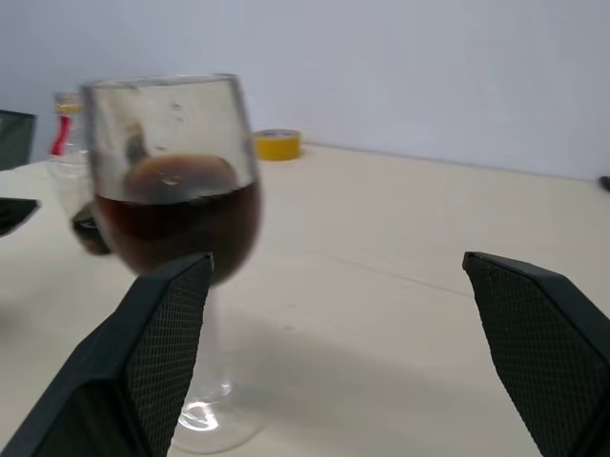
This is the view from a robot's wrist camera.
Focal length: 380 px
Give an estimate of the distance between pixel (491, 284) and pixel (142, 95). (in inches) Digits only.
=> 5.1
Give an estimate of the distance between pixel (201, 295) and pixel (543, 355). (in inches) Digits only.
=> 3.0
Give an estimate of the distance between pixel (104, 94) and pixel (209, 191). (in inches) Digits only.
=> 2.0
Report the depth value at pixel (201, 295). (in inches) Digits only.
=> 3.7
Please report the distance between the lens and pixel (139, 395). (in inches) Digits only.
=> 2.4
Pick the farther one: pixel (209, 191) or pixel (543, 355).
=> pixel (209, 191)
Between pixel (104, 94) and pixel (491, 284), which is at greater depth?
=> pixel (104, 94)
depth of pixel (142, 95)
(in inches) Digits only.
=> 5.4
